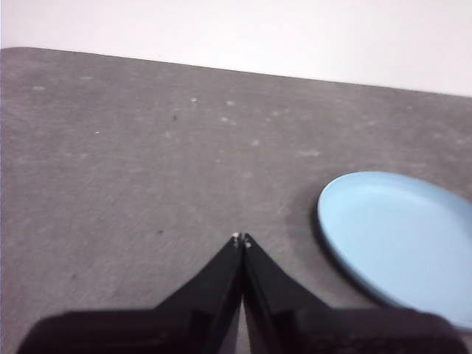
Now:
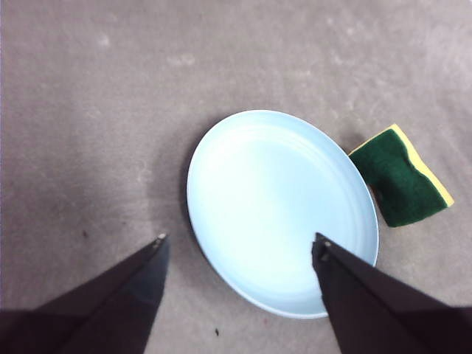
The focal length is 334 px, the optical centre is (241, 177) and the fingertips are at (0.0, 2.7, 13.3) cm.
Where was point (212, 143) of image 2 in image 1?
[337, 191]
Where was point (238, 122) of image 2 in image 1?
[360, 179]
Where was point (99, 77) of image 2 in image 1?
[252, 159]
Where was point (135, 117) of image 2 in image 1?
[275, 180]
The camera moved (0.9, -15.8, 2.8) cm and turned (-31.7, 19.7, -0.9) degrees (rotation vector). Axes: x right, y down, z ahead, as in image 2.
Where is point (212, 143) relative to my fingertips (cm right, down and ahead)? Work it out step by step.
Same point in image 1: (337, 191)
Lens distortion: small
With the camera's turn undone = (337, 191) rotated by (31.7, -19.7, 0.9) degrees = (223, -8)
Parallax in y = -8 − 143 = -151 px
Pixels from centre = -8 − 177 = -185 px
Depth = (focal length × move down − pixels from centre × move ahead) / parallax = (334 × (-15.8) − (-185) × 2.8) / (-151) = (-5277.2 − (-518)) / (-151) = -4759.2 / (-151) = 31.5 cm
Right of the camera = (x − centre x) × depth / focal length = (212 − 241) × 31.5 / 334 = -2.7 cm
Down from the camera = (y − centre y) × depth / focal length = (143 − 177) × 31.5 / 334 = -3.2 cm
From the fingertips = (right, down, depth) − fingertips = (-2.7, -3.2, 31.5) − (0.0, 2.7, 13.3) = (-2.7, -5.9, 18.2) cm
Between the fingers? no
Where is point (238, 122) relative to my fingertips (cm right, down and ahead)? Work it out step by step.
Same point in image 1: (360, 179)
Lens distortion: small
With the camera's turn undone = (360, 179) rotated by (31.7, -19.7, 0.9) degrees = (248, -20)
Parallax in y = -20 − 122 = -142 px
Pixels from centre = -20 − 177 = -197 px
Depth = (focal length × move down − pixels from centre × move ahead) / parallax = (334 × (-15.8) − (-197) × 2.8) / (-142) = (-5277.2 − (-551.6)) / (-142) = -4725.6 / (-142) = 33.3 cm
Right of the camera = (x − centre x) × depth / focal length = (238 − 241) × 33.3 / 334 = -0.3 cm
Down from the camera = (y − centre y) × depth / focal length = (122 − 177) × 33.3 / 334 = -5.5 cm
From the fingertips = (right, down, depth) − fingertips = (-0.3, -5.5, 33.3) − (0.0, 2.7, 13.3) = (-0.3, -8.2, 20.0) cm
Between the fingers? no
